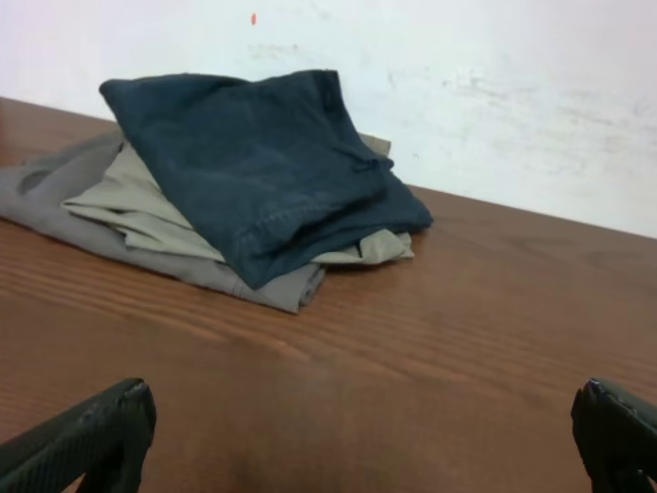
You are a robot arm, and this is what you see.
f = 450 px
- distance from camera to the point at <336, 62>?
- 54 centimeters.
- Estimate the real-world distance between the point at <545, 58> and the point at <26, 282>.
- 55 centimeters.
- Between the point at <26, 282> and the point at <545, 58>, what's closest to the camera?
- The point at <26, 282>.
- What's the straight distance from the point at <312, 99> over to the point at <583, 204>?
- 39 centimeters.
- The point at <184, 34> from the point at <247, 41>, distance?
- 8 centimeters.
